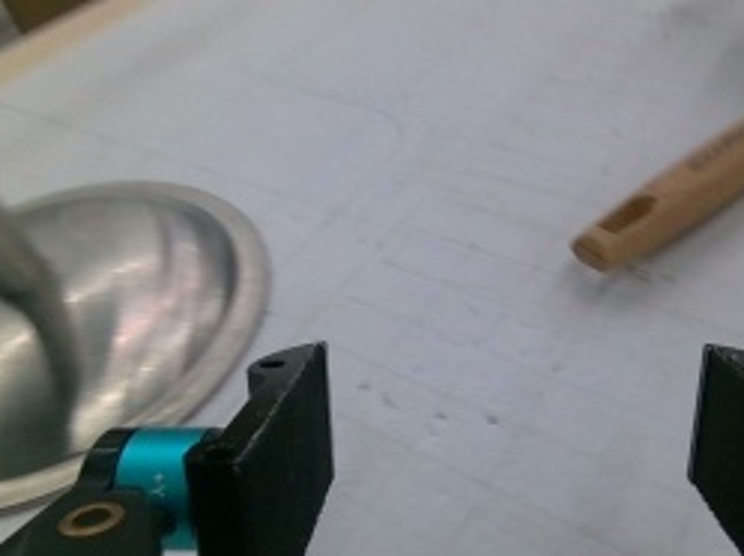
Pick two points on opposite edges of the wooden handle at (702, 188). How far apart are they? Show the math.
Physical size ≈ 2.0 cm
Endpoints: (682, 159), (716, 208)
Apparent size = sqrt((716 - 682)^2 + (208 - 159)^2) = 60 px
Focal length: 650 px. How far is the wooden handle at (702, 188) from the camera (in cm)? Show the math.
Depth = focal length * physical size / apparent size = 650 * 2.0 / 60 = 21.7 cm
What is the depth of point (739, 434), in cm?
9.4
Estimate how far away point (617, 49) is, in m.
0.310
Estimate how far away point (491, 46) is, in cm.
32.1
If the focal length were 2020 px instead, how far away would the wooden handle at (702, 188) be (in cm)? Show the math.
Depth = focal length * physical size / apparent size = 2020 * 2.0 / 60 = 67.3 cm
